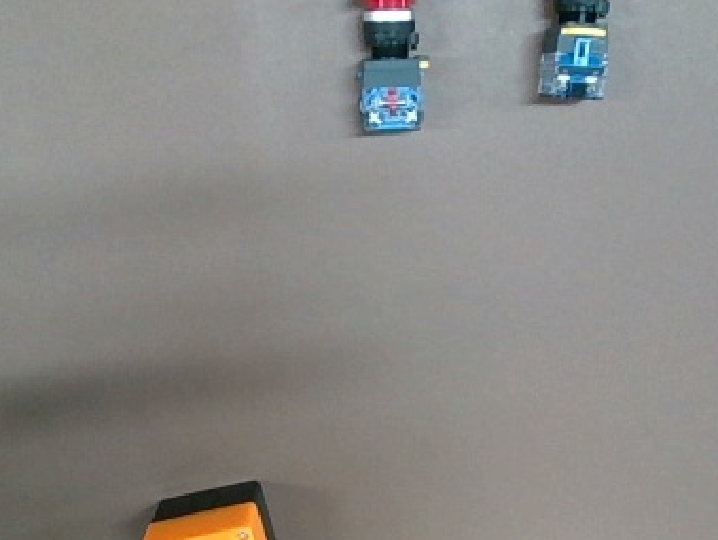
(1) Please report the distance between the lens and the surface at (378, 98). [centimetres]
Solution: 46.6 cm
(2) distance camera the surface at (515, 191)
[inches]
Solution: 19.9 in
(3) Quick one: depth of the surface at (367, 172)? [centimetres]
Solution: 50.3 cm
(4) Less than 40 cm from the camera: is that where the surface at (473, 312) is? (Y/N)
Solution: N
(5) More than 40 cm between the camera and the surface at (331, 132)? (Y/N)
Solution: Y
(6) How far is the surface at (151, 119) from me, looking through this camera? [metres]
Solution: 0.494 m
